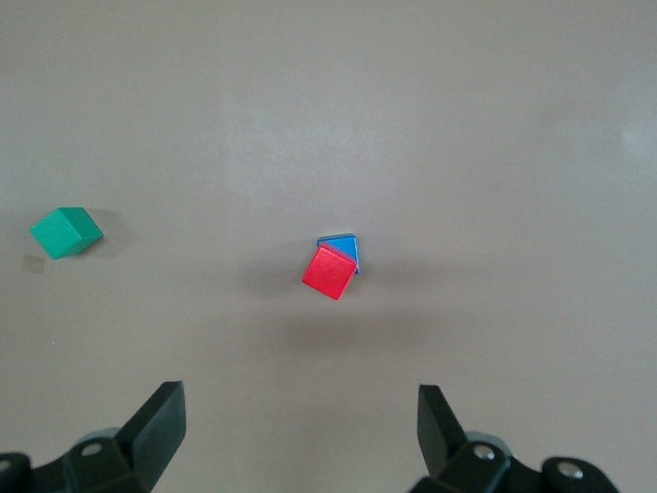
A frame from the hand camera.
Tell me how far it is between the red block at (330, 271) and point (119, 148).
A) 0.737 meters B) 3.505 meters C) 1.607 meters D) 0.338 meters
D
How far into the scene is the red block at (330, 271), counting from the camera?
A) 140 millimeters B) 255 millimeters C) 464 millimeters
C
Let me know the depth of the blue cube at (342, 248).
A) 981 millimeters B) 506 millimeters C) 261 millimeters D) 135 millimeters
B
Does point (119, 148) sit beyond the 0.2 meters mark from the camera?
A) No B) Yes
B
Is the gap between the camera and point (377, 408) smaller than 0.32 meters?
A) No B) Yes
A
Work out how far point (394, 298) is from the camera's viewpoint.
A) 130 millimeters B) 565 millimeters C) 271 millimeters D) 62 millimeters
B
